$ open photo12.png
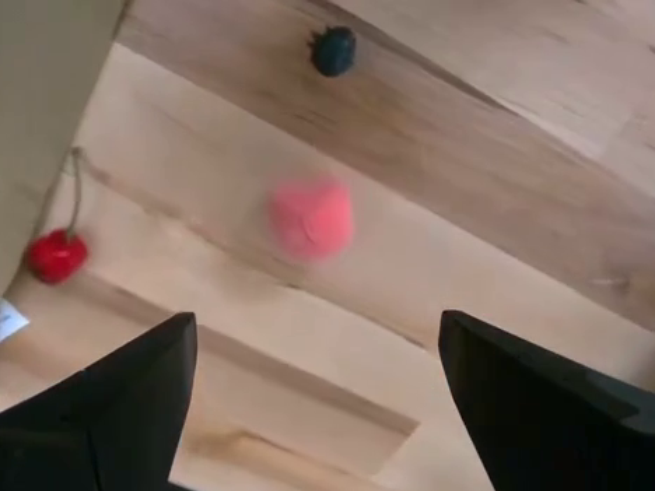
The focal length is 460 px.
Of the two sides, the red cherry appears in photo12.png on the left.
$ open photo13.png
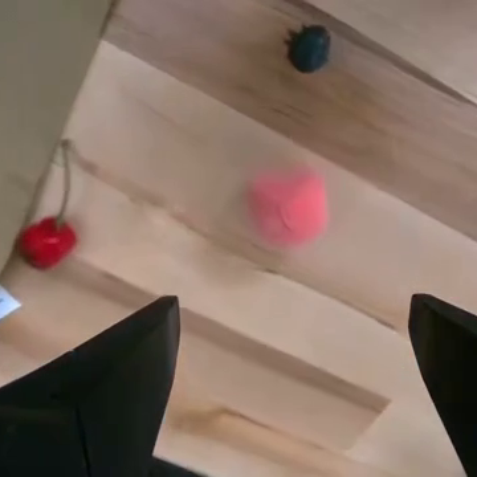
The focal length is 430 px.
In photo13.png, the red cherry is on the left.
